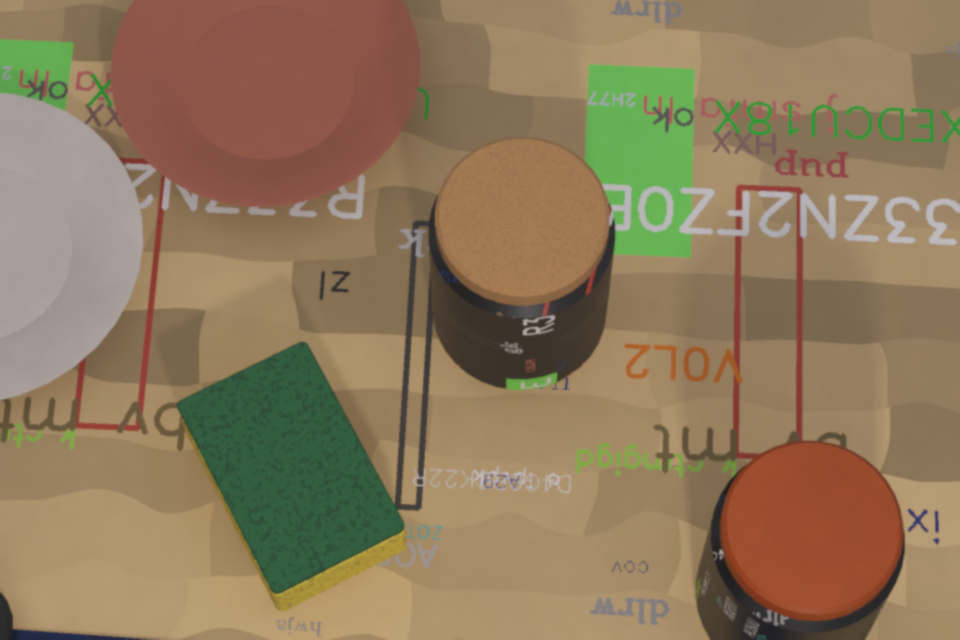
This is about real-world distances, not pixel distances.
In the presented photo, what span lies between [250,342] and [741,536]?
0.297m

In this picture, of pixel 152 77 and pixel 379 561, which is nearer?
pixel 379 561

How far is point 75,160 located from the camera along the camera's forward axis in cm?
131.7

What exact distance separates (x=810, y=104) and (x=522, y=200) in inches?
8.95

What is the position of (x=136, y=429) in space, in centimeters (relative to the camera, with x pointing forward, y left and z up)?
(127.4, 17.3, -5.5)

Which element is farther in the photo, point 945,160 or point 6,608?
point 945,160

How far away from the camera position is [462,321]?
1217 millimetres

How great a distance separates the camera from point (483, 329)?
1209mm

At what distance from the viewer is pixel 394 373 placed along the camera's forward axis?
1285 millimetres

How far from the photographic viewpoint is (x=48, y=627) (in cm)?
123.6

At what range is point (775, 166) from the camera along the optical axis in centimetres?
132.8

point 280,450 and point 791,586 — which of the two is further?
point 280,450

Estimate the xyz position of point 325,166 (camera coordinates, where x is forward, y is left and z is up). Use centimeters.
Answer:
(131.4, 8.0, 8.0)

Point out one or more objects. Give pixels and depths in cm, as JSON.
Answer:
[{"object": "sponge", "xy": [292, 476], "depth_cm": 122.4}, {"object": "plate", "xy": [264, 92], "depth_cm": 134.0}]

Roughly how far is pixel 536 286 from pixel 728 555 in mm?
153

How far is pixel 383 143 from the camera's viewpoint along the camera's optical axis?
51.57 inches

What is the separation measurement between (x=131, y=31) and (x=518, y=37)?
206 millimetres

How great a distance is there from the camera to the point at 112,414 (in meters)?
1.277
